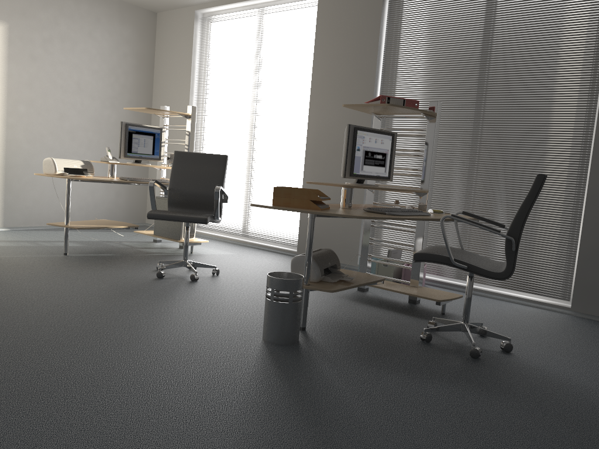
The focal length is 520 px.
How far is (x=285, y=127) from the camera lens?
20.1ft

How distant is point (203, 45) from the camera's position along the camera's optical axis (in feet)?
22.2

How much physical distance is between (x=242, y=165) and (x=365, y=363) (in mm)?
4309

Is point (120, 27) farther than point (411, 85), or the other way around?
point (120, 27)

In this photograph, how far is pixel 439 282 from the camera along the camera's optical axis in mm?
4823

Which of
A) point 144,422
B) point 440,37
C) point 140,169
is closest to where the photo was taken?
point 144,422

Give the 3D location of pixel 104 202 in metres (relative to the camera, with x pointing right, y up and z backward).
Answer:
(-2.62, 0.29, -6.97)

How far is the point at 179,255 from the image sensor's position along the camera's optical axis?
5291mm

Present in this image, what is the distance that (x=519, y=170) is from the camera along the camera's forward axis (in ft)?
14.5

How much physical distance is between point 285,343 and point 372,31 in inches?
140

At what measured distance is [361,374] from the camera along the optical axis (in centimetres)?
251

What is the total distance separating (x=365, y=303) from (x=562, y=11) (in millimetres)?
2846

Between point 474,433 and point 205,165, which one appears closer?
point 474,433

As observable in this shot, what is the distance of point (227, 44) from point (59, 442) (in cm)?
568

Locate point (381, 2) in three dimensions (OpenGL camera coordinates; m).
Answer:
(0.81, 2.19, -5.10)

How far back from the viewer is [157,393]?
213cm

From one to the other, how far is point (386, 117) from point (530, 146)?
50.3 inches

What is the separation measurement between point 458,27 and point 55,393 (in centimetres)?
435

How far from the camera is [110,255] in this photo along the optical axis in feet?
16.4

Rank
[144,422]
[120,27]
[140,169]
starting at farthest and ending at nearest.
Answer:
[140,169]
[120,27]
[144,422]

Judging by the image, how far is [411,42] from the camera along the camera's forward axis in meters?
5.00

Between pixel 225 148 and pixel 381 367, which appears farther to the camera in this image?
pixel 225 148

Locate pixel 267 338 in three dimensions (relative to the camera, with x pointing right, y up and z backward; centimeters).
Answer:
(-18, -63, -287)
